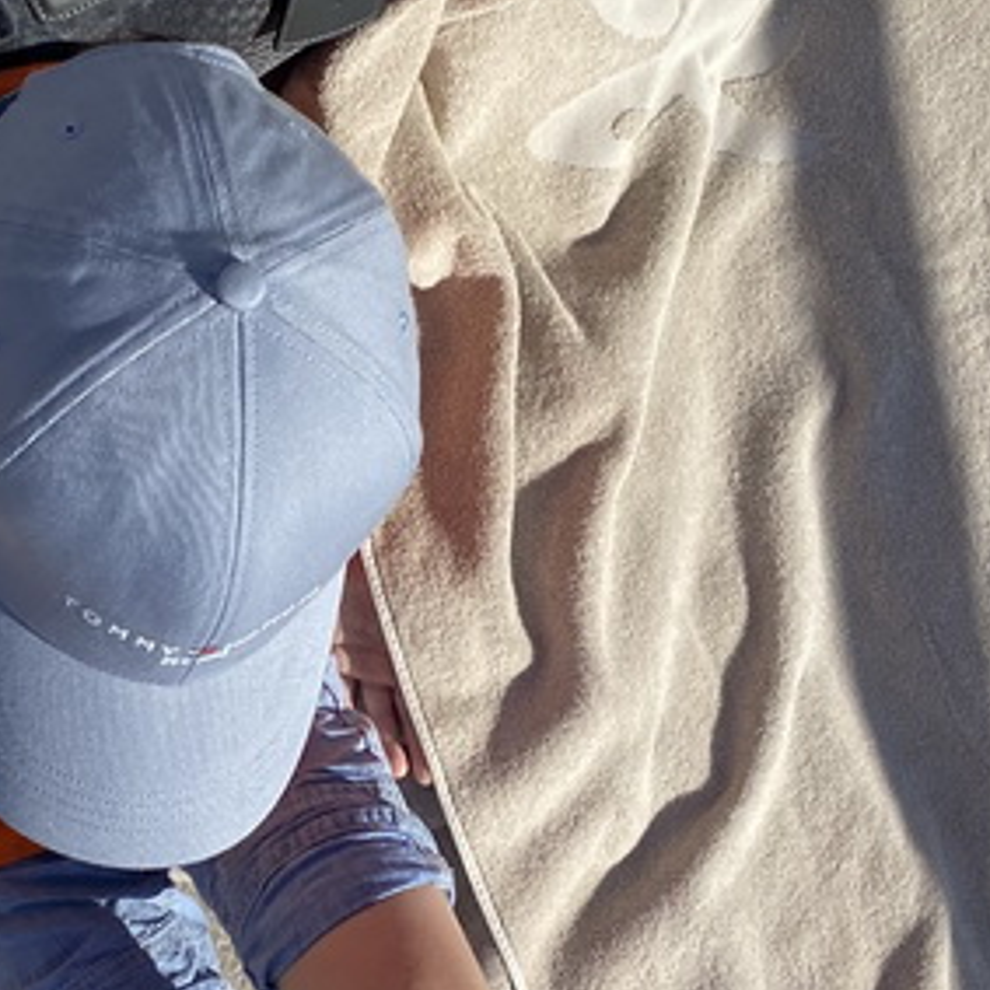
From the camera, how far is the gray baseball cap? [cm] Roughly is fine. Format: JSON
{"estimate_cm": 95}

